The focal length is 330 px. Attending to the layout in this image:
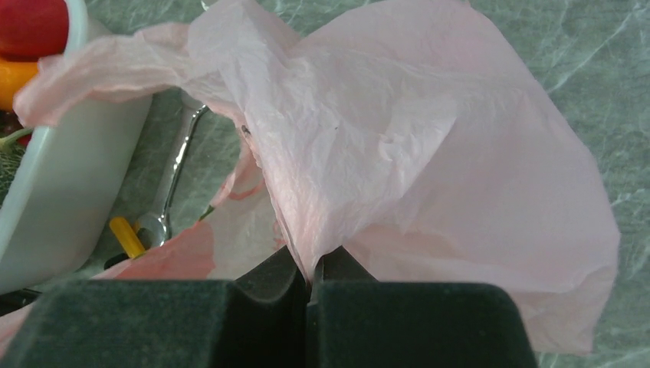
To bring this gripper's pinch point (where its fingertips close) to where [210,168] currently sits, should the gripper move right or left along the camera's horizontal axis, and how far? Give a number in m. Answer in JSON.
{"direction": "left", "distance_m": 0.143}

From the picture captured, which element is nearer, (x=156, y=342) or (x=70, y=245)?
(x=156, y=342)

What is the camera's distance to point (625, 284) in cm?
34.5

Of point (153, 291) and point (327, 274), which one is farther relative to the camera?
point (327, 274)

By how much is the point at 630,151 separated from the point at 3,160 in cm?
63.1

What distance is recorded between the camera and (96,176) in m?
0.363

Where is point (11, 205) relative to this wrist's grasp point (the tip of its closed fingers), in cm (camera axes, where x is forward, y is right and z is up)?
(12.1, -25.6, 0.0)

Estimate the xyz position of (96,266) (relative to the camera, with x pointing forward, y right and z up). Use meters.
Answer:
(0.409, -0.291, -0.104)

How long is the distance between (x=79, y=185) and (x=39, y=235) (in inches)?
2.31

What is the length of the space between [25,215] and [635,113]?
24.40 inches

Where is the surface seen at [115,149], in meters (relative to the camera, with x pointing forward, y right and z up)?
(0.378, -0.248, 0.037)

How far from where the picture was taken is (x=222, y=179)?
0.405 m

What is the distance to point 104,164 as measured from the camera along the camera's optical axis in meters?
0.368

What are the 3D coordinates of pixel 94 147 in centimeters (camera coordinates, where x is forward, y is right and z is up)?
(34.1, -24.5, 3.6)

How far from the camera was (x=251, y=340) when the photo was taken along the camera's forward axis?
0.140 feet

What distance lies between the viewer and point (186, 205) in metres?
0.406

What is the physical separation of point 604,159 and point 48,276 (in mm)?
644

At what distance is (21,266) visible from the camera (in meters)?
0.331

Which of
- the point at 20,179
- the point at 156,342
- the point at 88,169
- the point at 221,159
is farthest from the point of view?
the point at 221,159

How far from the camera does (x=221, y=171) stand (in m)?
0.405

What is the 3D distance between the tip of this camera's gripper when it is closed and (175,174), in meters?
0.325

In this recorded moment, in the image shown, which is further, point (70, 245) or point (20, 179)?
point (70, 245)

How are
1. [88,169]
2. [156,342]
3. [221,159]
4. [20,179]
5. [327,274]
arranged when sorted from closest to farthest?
[156,342] → [327,274] → [20,179] → [88,169] → [221,159]

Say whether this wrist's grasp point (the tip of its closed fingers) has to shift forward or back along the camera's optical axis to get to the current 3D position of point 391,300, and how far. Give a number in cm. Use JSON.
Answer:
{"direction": "back", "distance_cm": 11.7}

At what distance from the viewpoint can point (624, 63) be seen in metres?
0.372

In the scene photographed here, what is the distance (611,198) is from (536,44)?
19.2 cm

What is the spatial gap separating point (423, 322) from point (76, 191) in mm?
411
